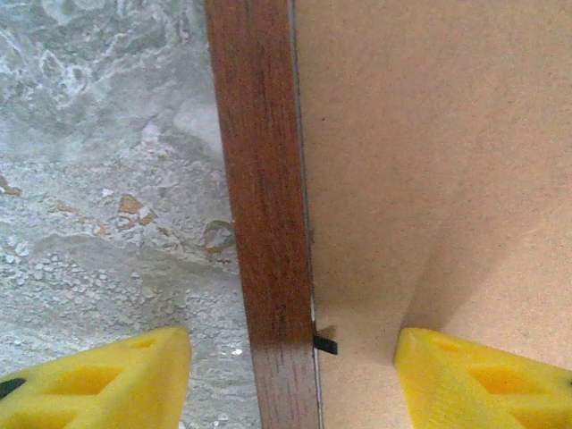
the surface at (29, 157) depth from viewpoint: 3.3 in
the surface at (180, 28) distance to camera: 3.0 in
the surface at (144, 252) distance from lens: 3.6 in
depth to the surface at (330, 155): 3.5 in
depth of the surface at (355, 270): 3.9 in
